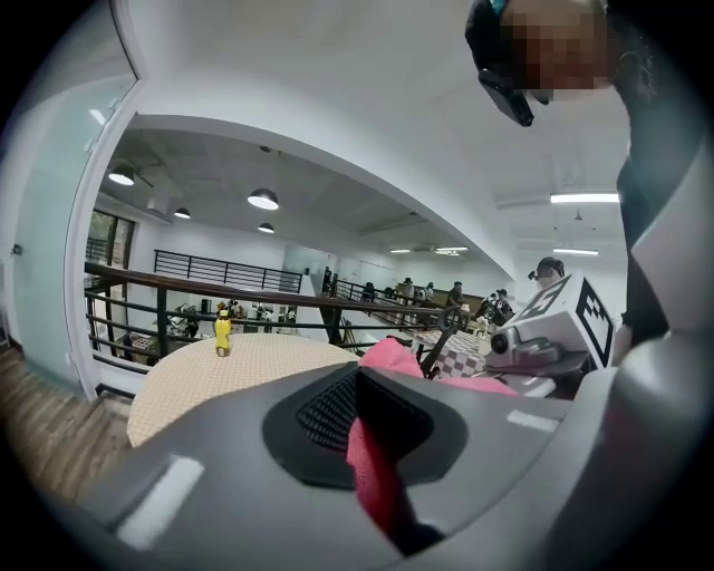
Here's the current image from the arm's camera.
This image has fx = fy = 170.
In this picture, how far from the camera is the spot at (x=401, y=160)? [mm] 1717 millimetres
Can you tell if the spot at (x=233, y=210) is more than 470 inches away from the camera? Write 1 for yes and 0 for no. 0
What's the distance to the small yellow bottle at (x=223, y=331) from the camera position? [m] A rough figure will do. 0.64 metres
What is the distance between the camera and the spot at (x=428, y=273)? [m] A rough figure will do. 7.48 metres
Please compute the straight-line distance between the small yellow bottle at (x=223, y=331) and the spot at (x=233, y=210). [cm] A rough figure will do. 682 centimetres
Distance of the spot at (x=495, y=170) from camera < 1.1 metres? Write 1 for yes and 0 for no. 0
